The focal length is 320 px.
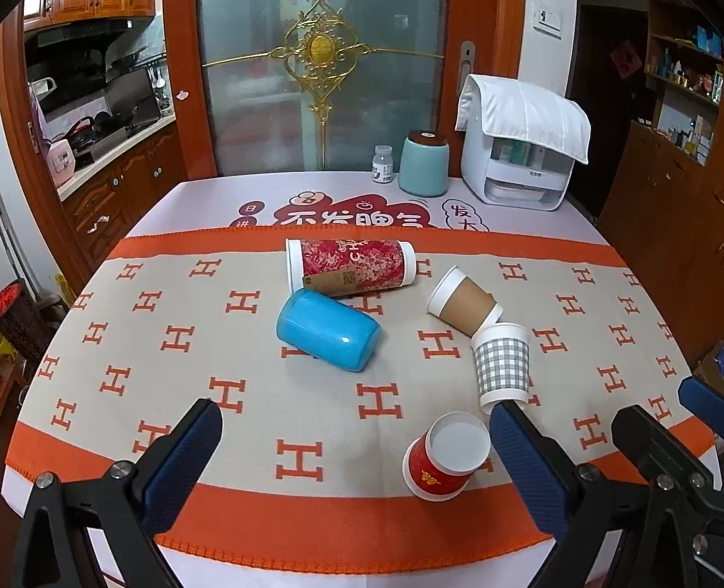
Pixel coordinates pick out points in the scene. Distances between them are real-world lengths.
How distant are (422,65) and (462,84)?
0.11 meters

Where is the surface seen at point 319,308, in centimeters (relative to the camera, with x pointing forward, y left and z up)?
(35.3, 4.7, -1.6)

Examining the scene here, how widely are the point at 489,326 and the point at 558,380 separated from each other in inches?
5.62

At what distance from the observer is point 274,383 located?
0.35 m

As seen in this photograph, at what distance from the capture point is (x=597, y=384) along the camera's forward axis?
0.35 meters

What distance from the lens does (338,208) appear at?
0.65 m

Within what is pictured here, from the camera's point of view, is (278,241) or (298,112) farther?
(298,112)

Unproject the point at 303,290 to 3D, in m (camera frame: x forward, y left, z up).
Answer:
(0.369, 0.068, 0.004)

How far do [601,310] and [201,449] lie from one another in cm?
61.1

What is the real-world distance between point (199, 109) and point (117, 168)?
1.08 meters

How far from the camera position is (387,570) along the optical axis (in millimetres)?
204

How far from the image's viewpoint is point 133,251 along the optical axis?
1.754 feet

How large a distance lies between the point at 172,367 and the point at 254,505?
0.21m

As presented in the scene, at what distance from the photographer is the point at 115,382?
1.059 ft

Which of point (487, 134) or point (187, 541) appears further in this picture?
point (487, 134)

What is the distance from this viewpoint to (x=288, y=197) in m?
0.69

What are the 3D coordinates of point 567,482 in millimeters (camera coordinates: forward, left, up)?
(61, -56, -49)

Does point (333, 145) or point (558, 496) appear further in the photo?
point (333, 145)

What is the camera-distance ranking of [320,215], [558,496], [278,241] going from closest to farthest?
[558,496], [278,241], [320,215]

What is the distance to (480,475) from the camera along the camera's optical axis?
27.4 centimetres

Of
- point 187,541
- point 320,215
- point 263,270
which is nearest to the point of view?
point 187,541

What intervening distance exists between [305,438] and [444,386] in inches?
6.61

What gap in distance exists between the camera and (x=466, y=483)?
245 mm
